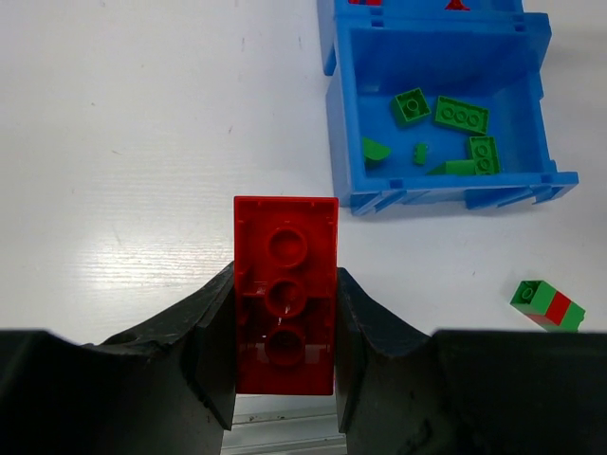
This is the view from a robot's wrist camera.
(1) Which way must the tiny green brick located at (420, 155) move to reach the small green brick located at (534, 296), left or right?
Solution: right
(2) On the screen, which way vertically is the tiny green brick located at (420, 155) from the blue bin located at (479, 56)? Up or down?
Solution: down
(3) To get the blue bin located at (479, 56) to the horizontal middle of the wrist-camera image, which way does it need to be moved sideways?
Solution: left
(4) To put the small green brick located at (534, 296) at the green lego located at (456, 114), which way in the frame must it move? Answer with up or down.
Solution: up
